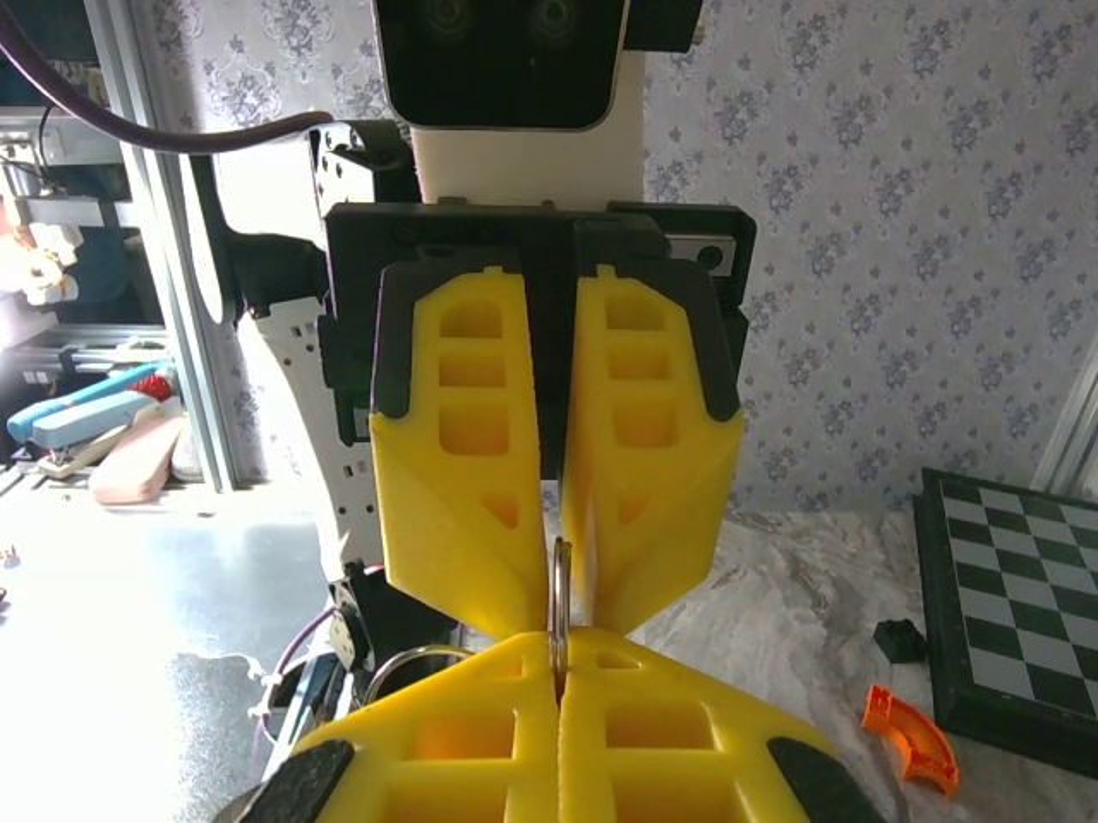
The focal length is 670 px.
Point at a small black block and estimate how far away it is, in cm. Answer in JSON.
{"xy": [901, 642], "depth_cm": 58.8}
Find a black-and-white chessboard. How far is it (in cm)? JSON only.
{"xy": [1007, 556], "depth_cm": 65.7}
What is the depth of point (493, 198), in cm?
15.9
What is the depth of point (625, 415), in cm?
10.8
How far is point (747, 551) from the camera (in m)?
0.717
